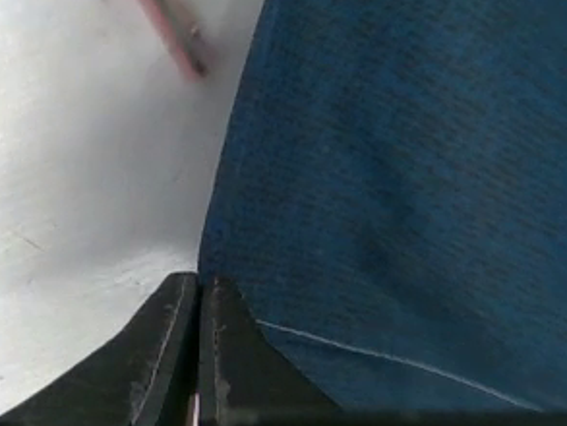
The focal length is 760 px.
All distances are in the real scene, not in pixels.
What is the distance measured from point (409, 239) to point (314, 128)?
0.040 metres

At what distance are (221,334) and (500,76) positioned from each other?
118 millimetres

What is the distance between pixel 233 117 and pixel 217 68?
0.048 ft

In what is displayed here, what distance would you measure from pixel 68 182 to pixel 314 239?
6.5 cm

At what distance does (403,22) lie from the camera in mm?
185

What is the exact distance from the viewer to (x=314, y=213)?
0.642 ft

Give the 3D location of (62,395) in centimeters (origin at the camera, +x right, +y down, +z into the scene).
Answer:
(-2.5, 2.1, 8.4)

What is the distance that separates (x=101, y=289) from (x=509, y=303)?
113 mm

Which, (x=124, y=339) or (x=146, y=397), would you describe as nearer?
(x=146, y=397)

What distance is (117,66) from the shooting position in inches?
7.21

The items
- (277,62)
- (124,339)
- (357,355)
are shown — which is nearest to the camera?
(124,339)

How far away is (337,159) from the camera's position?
193 mm

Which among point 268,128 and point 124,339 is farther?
point 268,128

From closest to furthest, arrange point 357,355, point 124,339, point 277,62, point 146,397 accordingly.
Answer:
point 146,397 < point 124,339 < point 277,62 < point 357,355

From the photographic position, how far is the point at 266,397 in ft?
0.280

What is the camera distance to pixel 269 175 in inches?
7.52

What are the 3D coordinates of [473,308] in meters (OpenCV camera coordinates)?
(0.052, 0.026, 0.214)

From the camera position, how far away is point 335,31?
0.184 meters

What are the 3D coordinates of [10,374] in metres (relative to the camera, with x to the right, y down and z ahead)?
(-0.074, 0.044, 0.201)

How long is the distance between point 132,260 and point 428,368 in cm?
8.9

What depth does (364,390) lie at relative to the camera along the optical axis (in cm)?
21.4

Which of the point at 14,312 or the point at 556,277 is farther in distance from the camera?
the point at 556,277

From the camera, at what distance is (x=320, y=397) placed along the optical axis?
8.7cm
